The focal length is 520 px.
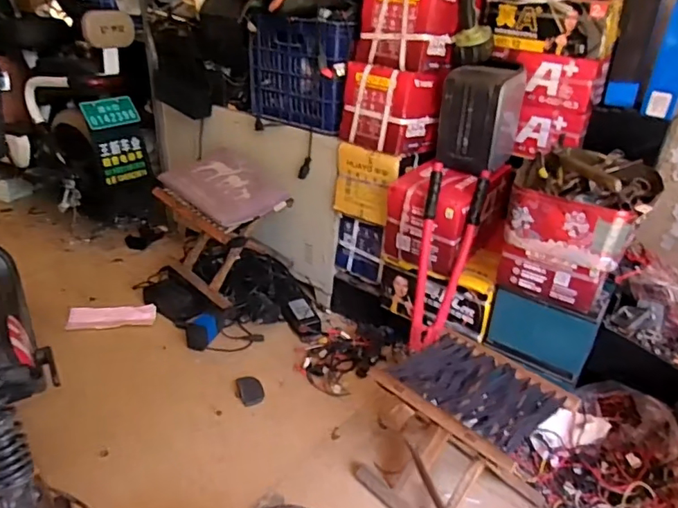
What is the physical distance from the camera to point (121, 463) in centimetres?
107.4

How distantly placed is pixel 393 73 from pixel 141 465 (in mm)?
1048

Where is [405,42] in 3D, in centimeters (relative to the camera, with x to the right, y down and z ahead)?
(16.1, -51.0, 125.4)

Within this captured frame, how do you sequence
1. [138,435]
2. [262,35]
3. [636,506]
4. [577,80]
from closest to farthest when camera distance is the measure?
[636,506] < [138,435] < [577,80] < [262,35]

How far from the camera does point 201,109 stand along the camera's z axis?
174.2 centimetres

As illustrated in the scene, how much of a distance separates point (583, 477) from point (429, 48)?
1047 millimetres

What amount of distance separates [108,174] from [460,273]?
130.2cm

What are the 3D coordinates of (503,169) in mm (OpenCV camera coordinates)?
(441, -226, 1377)

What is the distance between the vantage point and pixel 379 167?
134.4cm

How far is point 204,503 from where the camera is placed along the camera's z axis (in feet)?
3.40

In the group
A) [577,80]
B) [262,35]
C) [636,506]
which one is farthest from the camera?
[262,35]

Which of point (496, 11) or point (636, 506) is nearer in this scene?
point (636, 506)

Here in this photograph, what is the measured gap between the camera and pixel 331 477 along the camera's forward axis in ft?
3.60

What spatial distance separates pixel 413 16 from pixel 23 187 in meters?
1.99

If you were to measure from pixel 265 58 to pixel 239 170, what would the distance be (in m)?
0.33

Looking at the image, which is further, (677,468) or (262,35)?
(262,35)

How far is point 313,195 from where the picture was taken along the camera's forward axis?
5.022 ft

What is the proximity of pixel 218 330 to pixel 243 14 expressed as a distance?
892 millimetres

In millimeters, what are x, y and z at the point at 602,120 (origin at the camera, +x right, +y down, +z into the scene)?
(691, -351, 1349)

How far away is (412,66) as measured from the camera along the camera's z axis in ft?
4.15

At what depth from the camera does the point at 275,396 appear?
1.30 m

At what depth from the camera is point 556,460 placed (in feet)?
3.75
